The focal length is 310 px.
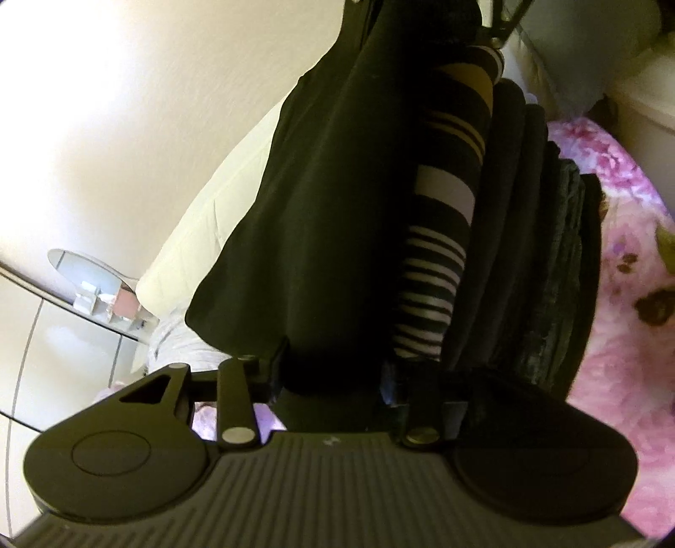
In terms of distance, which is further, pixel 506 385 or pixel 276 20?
pixel 276 20

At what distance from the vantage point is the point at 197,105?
0.610 metres

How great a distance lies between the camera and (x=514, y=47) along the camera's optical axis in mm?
307

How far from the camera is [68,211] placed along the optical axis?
0.832 m

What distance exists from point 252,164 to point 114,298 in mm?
1126

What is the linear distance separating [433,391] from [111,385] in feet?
6.575

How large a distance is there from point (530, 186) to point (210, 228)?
0.668 m

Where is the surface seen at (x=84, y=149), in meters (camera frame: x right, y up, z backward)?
(-0.740, 0.382, -0.653)

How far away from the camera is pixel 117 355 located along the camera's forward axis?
5.030 ft

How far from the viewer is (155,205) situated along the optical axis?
855 millimetres

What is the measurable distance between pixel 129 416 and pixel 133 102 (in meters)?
0.832

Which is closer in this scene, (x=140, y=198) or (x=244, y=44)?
(x=244, y=44)

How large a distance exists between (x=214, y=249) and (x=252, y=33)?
0.512 meters

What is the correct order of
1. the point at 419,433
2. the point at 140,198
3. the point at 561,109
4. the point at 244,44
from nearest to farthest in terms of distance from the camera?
the point at 419,433
the point at 561,109
the point at 244,44
the point at 140,198

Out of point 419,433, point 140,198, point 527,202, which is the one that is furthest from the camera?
point 140,198

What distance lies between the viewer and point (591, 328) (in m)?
0.249

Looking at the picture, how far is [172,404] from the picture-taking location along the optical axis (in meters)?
0.071

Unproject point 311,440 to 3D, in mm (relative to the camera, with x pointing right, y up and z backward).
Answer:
(-5, -36, -64)

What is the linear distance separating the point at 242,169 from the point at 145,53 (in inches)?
15.67

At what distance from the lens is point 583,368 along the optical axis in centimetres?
24.3

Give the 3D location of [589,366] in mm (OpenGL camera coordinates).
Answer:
(269, -92, -239)

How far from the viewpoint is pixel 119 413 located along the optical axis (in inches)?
2.39

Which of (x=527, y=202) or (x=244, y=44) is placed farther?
(x=244, y=44)
